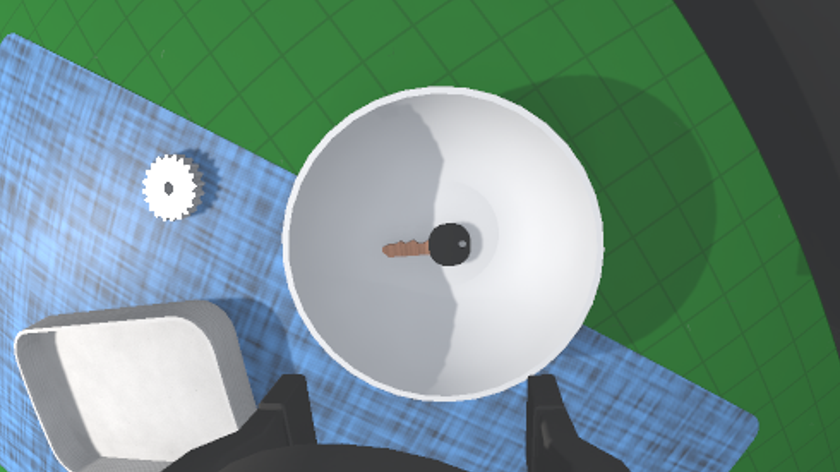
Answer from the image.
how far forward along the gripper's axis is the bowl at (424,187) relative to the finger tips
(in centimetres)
14.5 centimetres
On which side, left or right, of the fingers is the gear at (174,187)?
left
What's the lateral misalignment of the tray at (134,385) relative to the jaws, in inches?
left: 8.6 inches
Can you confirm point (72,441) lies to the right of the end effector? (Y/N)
N
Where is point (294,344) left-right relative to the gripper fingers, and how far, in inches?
left: 3.6 inches
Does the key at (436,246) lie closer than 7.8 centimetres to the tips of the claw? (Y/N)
N
